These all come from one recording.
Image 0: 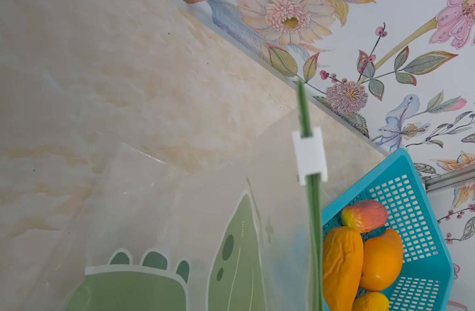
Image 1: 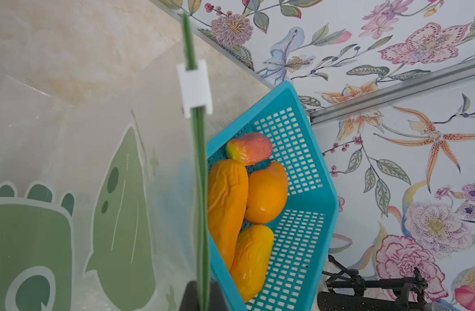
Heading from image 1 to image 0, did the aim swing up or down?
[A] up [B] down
A
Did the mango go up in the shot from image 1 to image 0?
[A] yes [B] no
B
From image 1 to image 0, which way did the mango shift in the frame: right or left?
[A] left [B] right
B
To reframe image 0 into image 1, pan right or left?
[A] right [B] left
A
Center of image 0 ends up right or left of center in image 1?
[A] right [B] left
B
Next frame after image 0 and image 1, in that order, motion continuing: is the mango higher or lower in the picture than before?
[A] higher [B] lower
A
